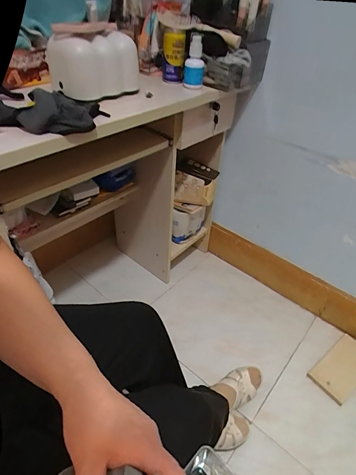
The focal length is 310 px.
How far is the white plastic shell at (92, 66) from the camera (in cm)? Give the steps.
Opposite edges: (48, 66), (138, 66)
Physical size ≈ 20.4 cm
Apparent size = 138 − 48 = 90 px
Distance from the camera = focal length × physical size / apparent size = 310 × 20.4 / 90 = 70.3 cm
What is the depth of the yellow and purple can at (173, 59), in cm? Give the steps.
Opposite edges: (174, 31), (171, 82)
Physical size ≈ 13.3 cm
Apparent size = √((174 − 171)² + (82 − 31)²) = 51 px
Distance from the camera = focal length × physical size / apparent size = 310 × 13.3 / 51 = 80.8 cm
